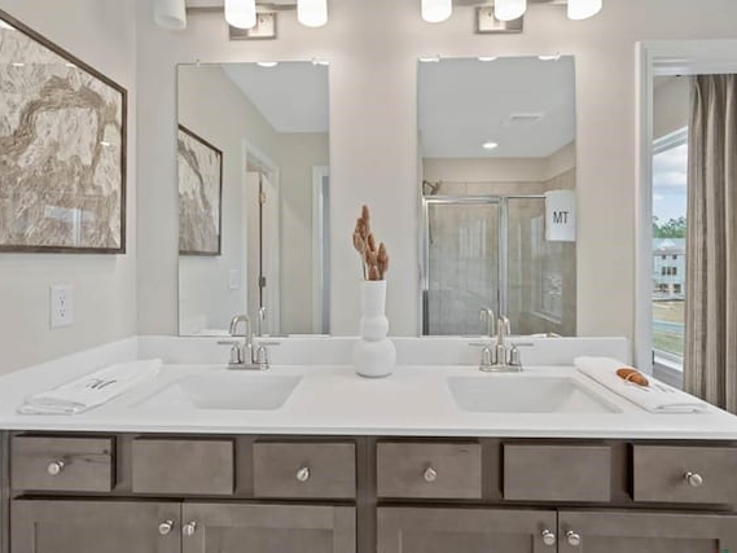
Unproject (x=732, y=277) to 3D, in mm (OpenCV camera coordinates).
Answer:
(1692, 6, 2174)

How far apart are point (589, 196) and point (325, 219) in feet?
3.27

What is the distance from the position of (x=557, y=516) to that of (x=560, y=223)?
1.05 meters

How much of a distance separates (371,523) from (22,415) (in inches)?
35.4

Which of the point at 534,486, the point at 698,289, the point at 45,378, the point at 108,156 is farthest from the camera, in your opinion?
the point at 698,289

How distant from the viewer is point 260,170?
1.85m

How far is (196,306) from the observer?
1839 mm

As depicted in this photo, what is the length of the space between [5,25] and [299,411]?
1193 millimetres

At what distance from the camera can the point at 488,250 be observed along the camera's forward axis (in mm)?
1791

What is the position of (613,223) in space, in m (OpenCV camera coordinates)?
(0.91, -0.20, 1.75)

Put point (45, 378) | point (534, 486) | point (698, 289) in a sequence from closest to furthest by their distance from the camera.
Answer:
point (534, 486)
point (45, 378)
point (698, 289)

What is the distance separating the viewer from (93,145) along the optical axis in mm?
1512

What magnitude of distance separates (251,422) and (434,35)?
150 cm

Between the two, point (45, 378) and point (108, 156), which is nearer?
point (45, 378)

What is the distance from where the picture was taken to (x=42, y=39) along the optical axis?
1280 mm

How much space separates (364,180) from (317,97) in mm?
360

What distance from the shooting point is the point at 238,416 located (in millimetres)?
1190

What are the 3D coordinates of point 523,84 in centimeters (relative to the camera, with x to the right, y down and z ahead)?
(58, -72, 176)

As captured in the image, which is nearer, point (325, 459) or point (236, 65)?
point (325, 459)

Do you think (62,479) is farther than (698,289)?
No

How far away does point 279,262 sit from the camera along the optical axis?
6.02 feet

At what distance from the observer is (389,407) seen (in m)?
1.25

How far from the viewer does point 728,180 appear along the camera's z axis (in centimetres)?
218
